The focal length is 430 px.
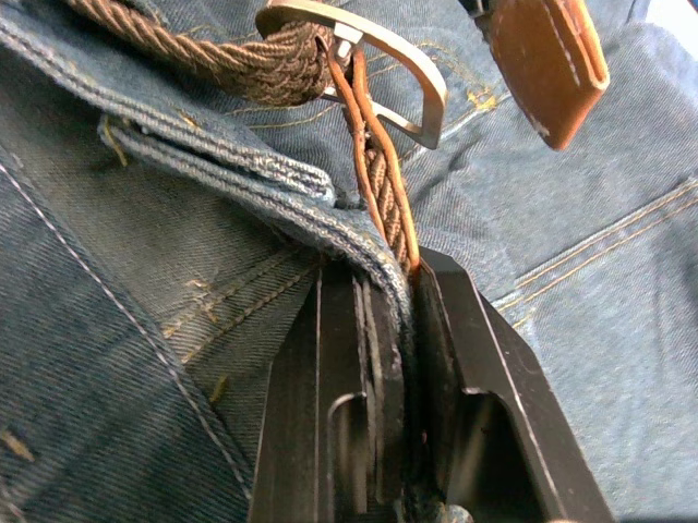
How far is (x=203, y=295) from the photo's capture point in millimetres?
99

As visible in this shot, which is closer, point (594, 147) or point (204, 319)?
point (204, 319)

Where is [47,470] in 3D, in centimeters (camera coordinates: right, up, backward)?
(-5.5, -3.9, -7.8)

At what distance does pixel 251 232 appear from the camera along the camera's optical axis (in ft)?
0.36

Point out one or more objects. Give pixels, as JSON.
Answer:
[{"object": "buckle", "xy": [371, 67]}]

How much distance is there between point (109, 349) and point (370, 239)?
0.06m

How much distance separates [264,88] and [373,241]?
0.152ft

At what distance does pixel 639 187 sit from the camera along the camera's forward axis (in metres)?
0.18

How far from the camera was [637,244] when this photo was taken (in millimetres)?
168

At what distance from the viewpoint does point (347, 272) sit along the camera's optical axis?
0.243ft

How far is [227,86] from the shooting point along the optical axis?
97mm

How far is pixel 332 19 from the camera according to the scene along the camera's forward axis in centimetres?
8.7

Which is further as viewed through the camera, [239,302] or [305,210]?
[239,302]

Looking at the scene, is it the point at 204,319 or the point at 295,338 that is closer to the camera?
the point at 295,338

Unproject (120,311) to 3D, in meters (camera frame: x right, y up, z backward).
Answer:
(-0.050, -0.011, -0.092)

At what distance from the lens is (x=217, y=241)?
0.11 metres

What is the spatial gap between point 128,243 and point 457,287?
0.08m

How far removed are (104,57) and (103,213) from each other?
0.117 ft
